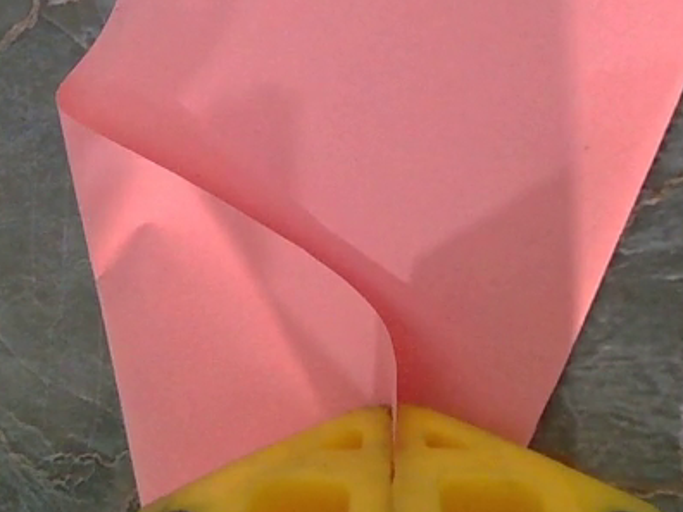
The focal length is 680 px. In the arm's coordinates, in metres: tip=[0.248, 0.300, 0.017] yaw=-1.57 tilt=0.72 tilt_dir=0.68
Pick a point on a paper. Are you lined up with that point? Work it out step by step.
Paper: pixel (366, 107)
Going straight down, the gripper lands at: (407, 437)
Error right in the picture ≈ -0.005 m
Error up in the picture ≈ 0.047 m
Picture right, in the arm's axes = (cos(yaw), sin(yaw)) = (cos(-1.57), sin(-1.57)) = (0.001, -1.000)
Picture up, in the arm's axes = (-sin(yaw), cos(yaw)) = (1.000, 0.001)
Move = error right · picture right + error up · picture up = -0.005 · (0.001, -1.000) + 0.047 · (1.000, 0.001) = (0.047, 0.005) m
Goal = tip + move = (0.248, 0.300) + (0.047, 0.005) = (0.295, 0.305) m
Distance to move = √(0.047² + 0.005²) = 0.047 m
Lined up (within 0.02 m)? 0.047 ≥ 0.02, so no
